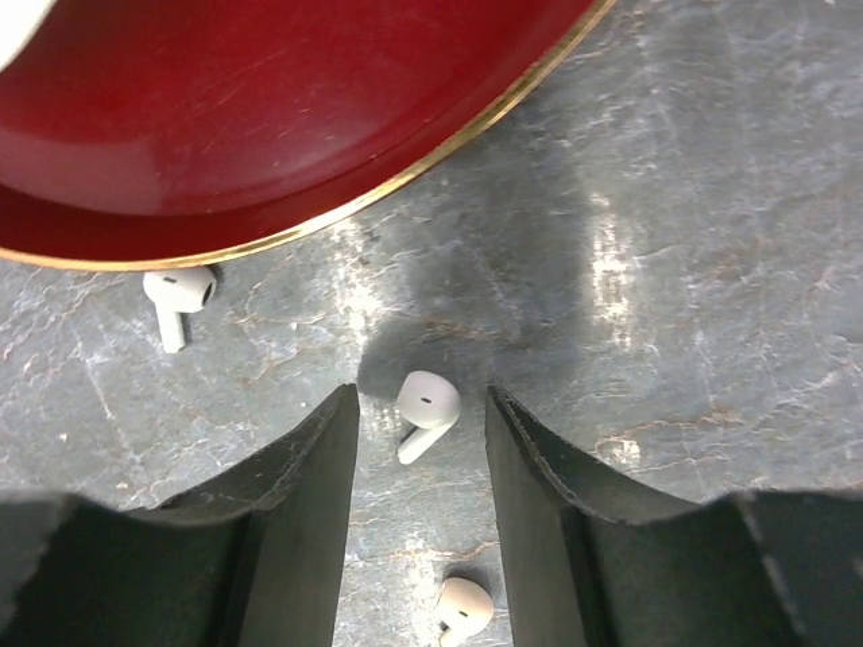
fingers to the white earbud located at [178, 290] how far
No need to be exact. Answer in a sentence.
The gap from the gripper tips to the white earbud located at [178, 290] is around 7 cm.
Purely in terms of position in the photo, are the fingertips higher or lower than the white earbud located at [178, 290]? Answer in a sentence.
In the photo, the fingertips appear lower than the white earbud located at [178, 290].
